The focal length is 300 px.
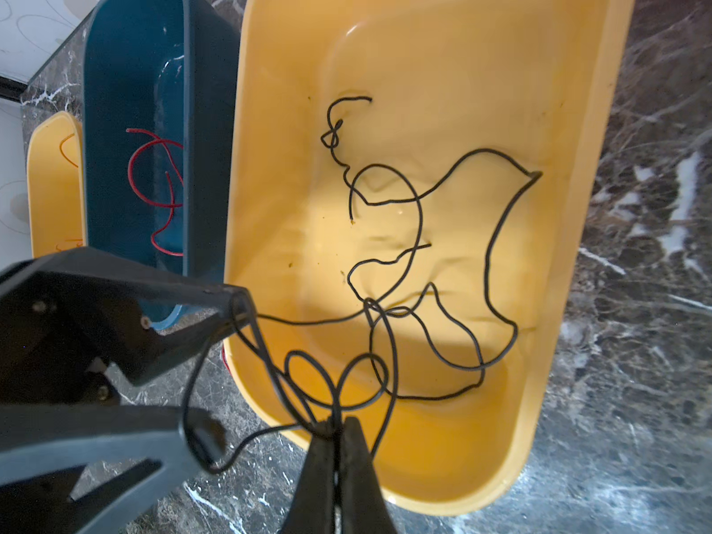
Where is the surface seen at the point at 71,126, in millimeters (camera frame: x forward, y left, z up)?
(294, 299, 138)

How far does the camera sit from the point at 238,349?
0.180 m

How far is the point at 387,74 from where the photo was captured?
0.603 feet

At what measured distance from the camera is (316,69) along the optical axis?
0.197 metres

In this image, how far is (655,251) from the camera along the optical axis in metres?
0.138

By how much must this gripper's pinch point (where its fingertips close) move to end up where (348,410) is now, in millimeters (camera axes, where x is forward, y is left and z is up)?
(83, -2, -30)

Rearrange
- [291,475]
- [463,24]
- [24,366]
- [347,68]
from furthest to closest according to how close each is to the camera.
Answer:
[291,475], [347,68], [463,24], [24,366]

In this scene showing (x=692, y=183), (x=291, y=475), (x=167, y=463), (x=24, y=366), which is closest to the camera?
(x=167, y=463)

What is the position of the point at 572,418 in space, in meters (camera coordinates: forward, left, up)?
(0.156, -0.107, -0.070)

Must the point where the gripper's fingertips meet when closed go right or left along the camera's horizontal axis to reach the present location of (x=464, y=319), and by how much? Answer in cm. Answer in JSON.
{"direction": "right", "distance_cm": 6.7}

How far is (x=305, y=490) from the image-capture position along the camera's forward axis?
6.6 cm

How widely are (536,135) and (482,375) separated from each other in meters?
0.118

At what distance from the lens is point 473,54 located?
0.528ft

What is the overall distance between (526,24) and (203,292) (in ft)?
0.626

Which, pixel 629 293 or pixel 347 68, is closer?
pixel 629 293

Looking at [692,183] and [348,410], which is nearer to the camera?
[692,183]

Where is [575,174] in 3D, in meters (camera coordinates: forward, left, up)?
(0.095, -0.066, 0.026)

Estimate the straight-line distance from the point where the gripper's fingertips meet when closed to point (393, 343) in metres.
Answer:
0.103

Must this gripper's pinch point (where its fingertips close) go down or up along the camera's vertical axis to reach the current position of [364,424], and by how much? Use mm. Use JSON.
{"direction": "down", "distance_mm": 33}

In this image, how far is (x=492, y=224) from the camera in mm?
163

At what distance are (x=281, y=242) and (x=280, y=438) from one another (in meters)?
0.161

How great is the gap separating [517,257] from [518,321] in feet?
0.099

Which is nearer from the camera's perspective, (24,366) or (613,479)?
(24,366)

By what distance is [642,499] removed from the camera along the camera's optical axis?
0.476 ft

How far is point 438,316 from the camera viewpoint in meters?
0.180

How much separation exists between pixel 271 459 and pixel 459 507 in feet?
0.644

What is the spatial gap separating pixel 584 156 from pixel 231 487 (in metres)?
0.360
